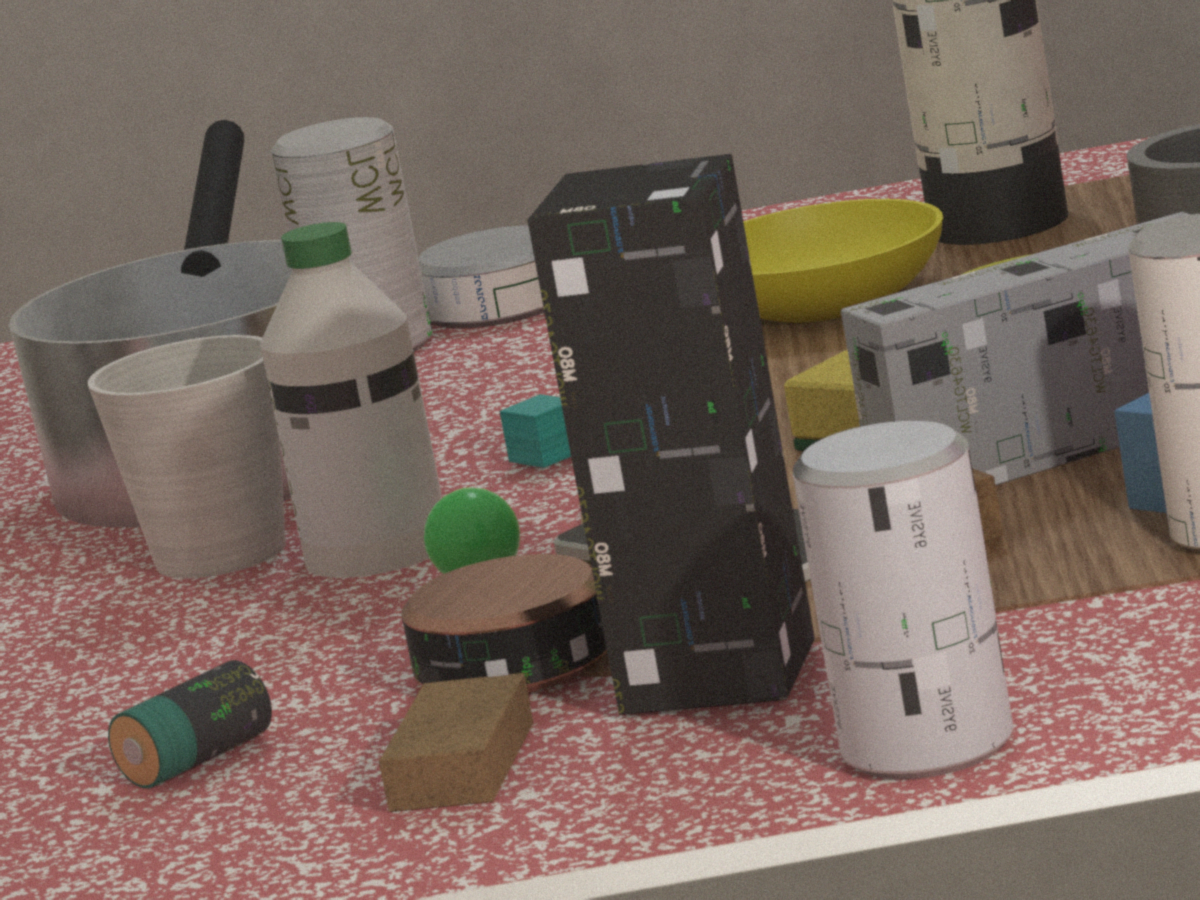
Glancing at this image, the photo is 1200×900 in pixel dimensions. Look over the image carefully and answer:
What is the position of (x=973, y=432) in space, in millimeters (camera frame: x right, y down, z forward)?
(165, -8, 1983)

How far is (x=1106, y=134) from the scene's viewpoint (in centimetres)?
485.4

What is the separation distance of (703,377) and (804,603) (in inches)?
5.17

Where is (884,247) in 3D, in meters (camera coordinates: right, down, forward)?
(0.150, -0.107, 2.366)

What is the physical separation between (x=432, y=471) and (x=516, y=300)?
1.250ft

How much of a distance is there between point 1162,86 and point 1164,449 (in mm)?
3048

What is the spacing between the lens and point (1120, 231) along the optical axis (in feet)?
6.670

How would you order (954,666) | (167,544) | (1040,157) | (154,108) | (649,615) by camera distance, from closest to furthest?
(954,666) → (649,615) → (167,544) → (1040,157) → (154,108)

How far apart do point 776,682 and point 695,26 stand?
3.031 meters

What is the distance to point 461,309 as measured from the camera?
2421mm

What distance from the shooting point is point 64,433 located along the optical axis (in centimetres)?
218.1

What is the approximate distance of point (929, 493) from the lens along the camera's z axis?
1644 mm

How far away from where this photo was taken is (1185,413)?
183.3cm

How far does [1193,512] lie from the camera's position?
1847 millimetres

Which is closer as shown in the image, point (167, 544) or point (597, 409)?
point (597, 409)

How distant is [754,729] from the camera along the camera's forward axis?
1.758m
